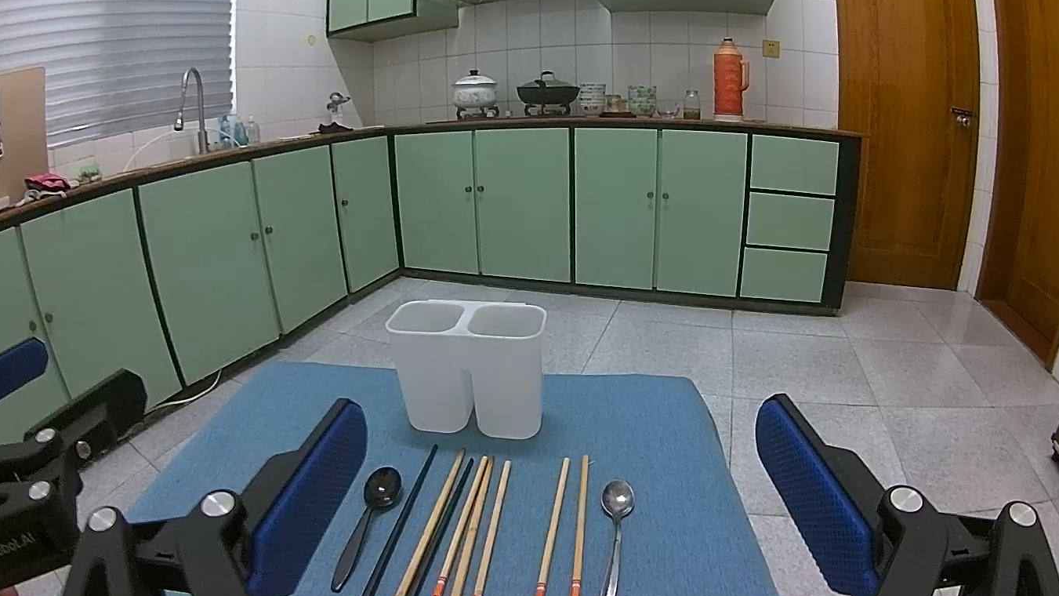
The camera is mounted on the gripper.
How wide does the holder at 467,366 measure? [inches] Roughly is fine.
That'd be about 6 inches.
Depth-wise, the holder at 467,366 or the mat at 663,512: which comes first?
The mat is closer.
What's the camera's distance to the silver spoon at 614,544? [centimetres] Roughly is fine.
32 centimetres.
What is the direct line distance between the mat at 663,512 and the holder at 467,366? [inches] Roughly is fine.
I'd say 9 inches.
